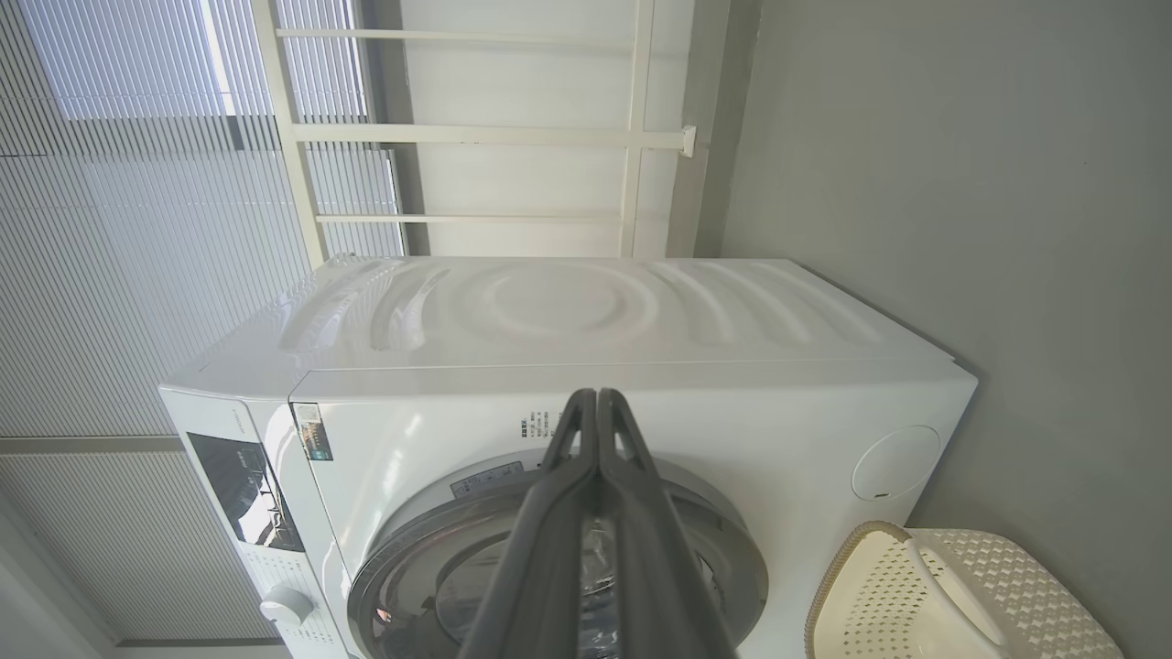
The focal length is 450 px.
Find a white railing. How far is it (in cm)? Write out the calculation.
Location: (408, 134)
Edge pixels: (279, 133), (644, 121)
Apparent span = sqrt((644 - 279)**2 + (133 - 121)**2) = 365 px
True span ~ 78.8 cm
Distance from the camera = focal length * true span / apparent span = 450 * 78.8 / 365 = 97.2 cm
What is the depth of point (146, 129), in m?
0.991
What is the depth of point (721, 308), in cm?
56.1
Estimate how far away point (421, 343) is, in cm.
46.3
